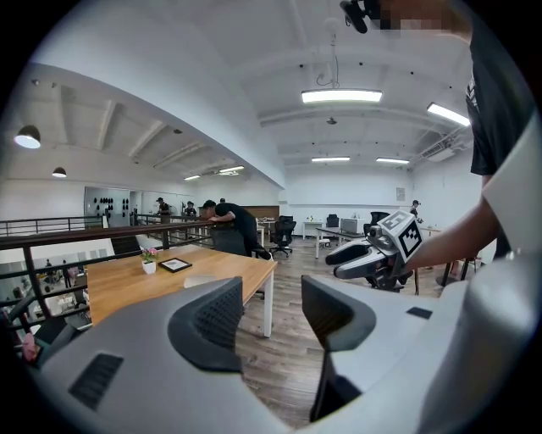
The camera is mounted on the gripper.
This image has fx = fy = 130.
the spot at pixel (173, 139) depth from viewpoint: 3.19 metres.
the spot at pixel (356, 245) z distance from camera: 0.25 metres.
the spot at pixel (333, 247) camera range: 3.71 metres.
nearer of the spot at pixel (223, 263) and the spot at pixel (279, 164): The spot at pixel (223, 263).
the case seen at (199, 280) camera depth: 0.53 metres.
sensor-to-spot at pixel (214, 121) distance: 1.53 metres.
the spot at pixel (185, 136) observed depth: 3.13 metres.
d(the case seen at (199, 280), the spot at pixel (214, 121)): 2.03 metres.
